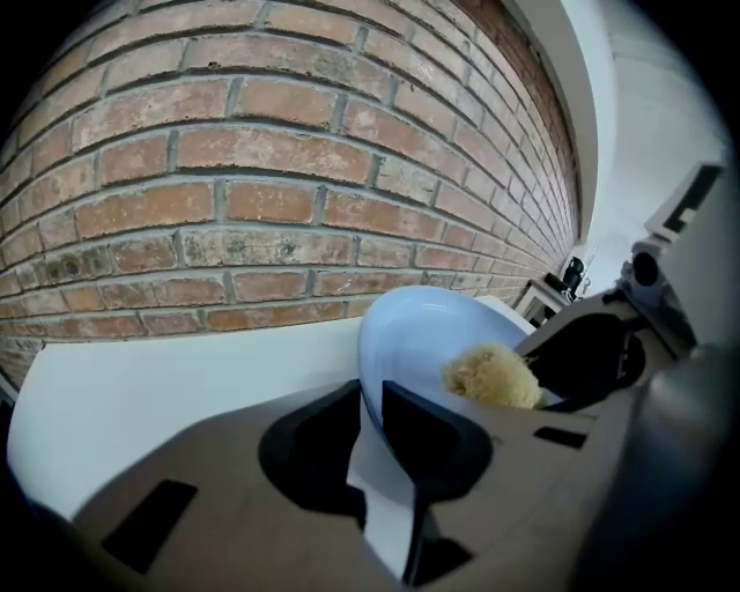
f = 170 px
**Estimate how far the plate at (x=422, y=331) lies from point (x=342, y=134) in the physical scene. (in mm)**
253

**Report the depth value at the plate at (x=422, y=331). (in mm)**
184

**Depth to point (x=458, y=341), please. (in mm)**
192

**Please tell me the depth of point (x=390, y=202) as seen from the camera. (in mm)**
249

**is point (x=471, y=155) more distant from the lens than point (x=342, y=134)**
Yes.

